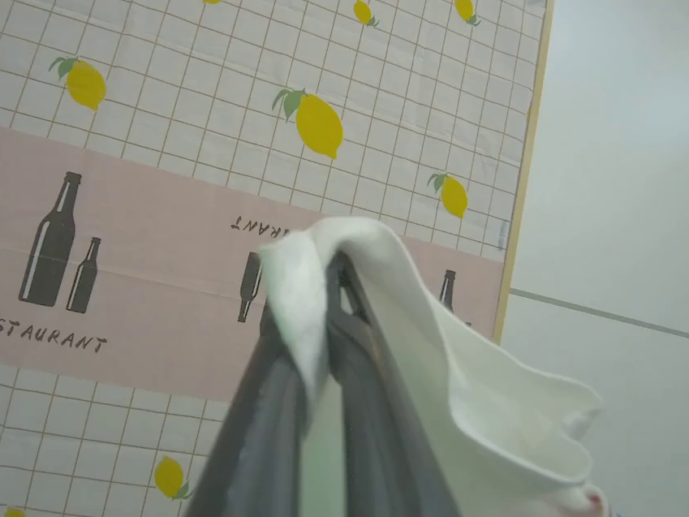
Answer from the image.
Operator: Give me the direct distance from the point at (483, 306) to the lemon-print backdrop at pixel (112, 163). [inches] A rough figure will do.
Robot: 23
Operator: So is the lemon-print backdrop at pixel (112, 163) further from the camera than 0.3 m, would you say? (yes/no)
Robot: Yes
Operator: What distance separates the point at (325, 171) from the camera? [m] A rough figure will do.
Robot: 0.57
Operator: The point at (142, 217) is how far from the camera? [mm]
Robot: 481
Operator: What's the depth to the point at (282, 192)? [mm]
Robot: 544
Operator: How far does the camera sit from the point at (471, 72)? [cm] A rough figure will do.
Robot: 65
